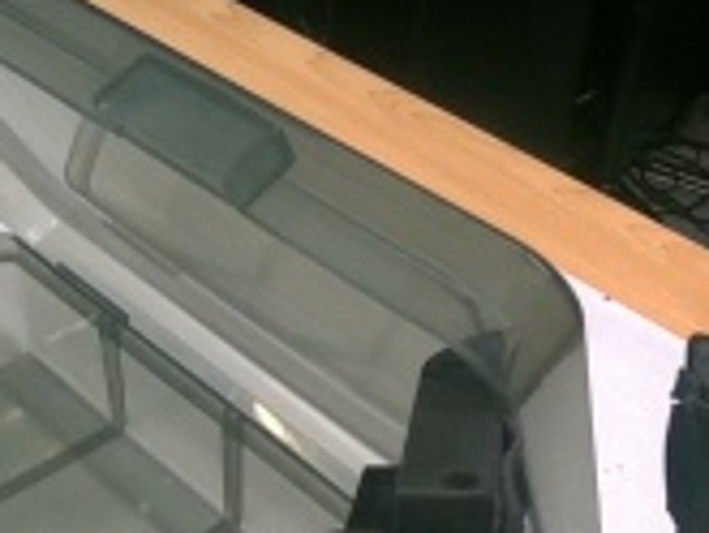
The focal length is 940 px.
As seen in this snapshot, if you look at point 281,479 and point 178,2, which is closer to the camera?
point 281,479

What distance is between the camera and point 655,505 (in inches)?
10.42

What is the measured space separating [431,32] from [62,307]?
53.15 inches

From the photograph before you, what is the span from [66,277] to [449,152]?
0.251m

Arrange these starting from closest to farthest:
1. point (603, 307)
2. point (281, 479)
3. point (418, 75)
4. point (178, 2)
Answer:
1. point (281, 479)
2. point (603, 307)
3. point (178, 2)
4. point (418, 75)

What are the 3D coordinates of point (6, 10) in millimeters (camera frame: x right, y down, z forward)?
(-53, -39, 161)

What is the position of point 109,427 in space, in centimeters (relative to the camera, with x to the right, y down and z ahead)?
(-6.8, 4.6, 27.6)

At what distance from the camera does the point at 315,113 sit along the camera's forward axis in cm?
49.3

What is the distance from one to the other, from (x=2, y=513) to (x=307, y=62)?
13.53 inches

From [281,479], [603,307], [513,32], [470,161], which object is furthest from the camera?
[513,32]

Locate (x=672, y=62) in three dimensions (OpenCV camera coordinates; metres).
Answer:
(0.573, -0.369, 1.650)

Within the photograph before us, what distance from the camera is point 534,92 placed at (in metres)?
1.531

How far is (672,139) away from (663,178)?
0.611 ft

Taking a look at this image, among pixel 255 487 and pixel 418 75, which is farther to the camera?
pixel 418 75

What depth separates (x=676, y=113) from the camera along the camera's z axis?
195.7 cm

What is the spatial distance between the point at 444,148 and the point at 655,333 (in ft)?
0.583

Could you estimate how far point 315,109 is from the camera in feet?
1.628

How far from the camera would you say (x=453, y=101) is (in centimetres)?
160.3

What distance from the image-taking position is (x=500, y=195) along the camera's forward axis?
0.445 m

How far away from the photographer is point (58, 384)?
288 mm

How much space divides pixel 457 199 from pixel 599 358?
0.139 metres

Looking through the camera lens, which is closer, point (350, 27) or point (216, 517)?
point (216, 517)

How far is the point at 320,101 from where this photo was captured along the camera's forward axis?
0.506 metres
